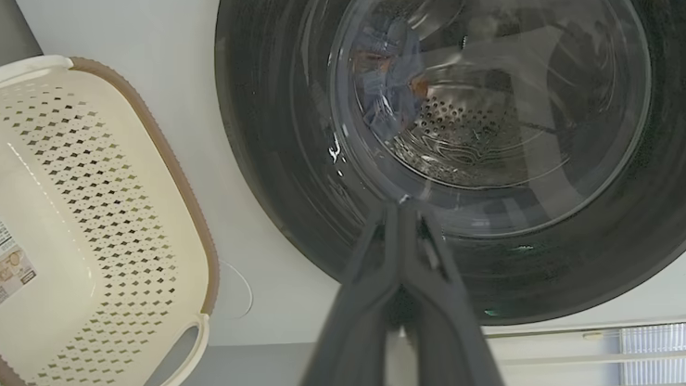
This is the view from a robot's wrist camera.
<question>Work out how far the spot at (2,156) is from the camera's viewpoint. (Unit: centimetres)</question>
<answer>It's roughly 45.8 centimetres from the lens.</answer>
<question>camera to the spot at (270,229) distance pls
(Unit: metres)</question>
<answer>Depth: 0.514 metres.</answer>
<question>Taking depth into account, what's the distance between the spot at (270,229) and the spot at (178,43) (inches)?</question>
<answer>Around 8.3 inches, point to point.</answer>
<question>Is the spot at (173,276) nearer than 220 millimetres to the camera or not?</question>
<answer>No</answer>
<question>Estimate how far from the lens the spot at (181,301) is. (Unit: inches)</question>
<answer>Roughly 19.8 inches from the viewpoint.</answer>
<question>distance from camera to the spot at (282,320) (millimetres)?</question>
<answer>About 591 millimetres from the camera.</answer>
